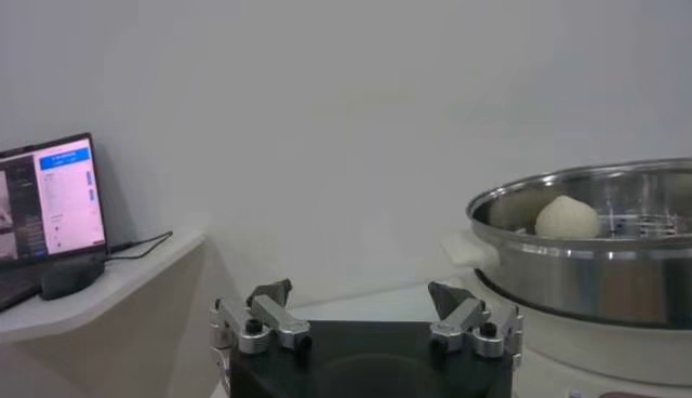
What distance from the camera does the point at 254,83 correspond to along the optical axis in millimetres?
700

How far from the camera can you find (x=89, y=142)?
72.2 cm

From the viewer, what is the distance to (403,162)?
702 millimetres

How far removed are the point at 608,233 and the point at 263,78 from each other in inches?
24.72

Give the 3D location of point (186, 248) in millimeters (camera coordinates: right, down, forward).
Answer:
(-309, 91, 681)

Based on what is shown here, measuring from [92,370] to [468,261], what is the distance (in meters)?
0.972

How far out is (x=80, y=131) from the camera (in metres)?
0.752

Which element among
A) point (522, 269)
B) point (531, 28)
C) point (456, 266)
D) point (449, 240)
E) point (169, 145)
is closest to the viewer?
point (522, 269)

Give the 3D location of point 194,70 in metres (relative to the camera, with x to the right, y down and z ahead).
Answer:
(-0.306, -0.258, 0.706)

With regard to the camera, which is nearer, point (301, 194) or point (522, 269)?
point (522, 269)

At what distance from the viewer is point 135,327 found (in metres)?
0.831

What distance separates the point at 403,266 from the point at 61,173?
0.735 meters

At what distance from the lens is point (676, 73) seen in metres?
0.611

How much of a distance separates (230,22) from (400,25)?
326mm

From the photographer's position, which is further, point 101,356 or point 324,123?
point 101,356

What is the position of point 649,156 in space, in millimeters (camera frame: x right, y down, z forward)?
(550, -80, 642)

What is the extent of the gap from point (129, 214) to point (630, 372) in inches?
34.36

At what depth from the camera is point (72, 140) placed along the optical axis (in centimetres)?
72.5

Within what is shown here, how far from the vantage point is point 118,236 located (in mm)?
789

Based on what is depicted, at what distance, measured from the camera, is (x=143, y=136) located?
741mm

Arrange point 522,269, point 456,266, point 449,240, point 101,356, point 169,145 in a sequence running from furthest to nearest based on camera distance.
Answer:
point 101,356
point 169,145
point 449,240
point 456,266
point 522,269

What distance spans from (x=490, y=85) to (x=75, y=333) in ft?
3.547

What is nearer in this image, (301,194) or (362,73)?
(362,73)
